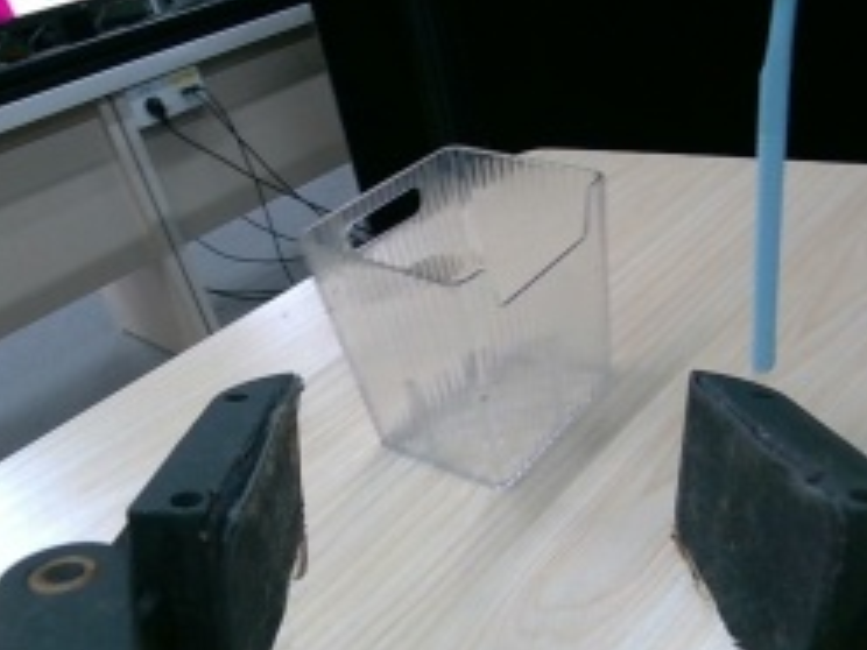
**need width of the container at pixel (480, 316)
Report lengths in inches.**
Roughly 4.9 inches.

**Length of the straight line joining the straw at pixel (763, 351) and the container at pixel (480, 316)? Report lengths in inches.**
Roughly 4.0 inches.

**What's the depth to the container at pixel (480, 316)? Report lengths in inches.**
Roughly 11.2 inches.

